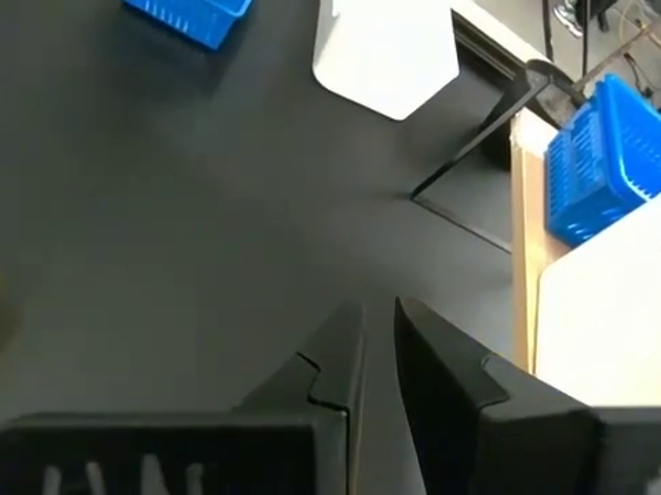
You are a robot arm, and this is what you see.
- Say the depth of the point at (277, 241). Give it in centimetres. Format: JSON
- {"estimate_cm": 37.0}
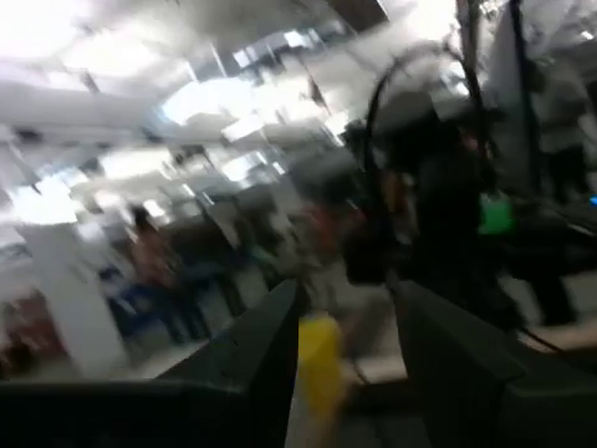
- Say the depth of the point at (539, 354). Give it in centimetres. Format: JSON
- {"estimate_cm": 6.4}
